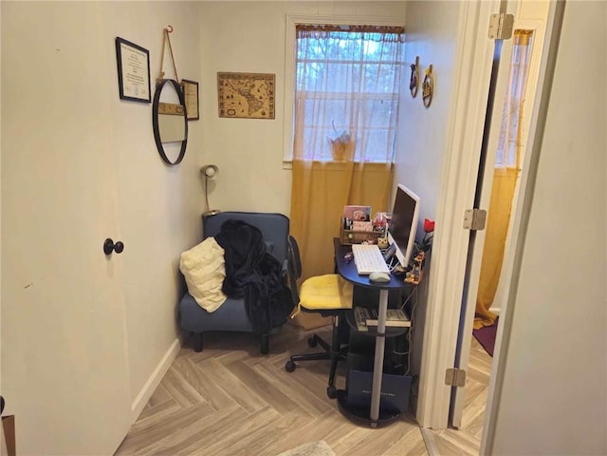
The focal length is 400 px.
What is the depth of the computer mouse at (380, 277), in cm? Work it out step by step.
Edge pixels: (368, 277), (390, 277)
True size ~ 9.8 cm
Apparent size = 390 - 368 = 22 px
Distance = focal length * true size / apparent size = 400 * 9.8 / 22 = 178.2 cm
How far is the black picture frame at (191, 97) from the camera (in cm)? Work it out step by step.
Edge pixels: (189, 79), (196, 120)
True size ~ 28.7 cm
Apparent size = sqrt((196 - 189)**2 + (120 - 79)**2) = 42 px
Distance = focal length * true size / apparent size = 400 * 28.7 / 42 = 273.3 cm
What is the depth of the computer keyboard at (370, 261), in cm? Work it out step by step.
Edge pixels: (352, 245), (389, 273)
True size ~ 24.8 cm
Apparent size = sqrt((389 - 352)**2 + (273 - 245)**2) = 46 px
Distance = focal length * true size / apparent size = 400 * 24.8 / 46 = 215.7 cm
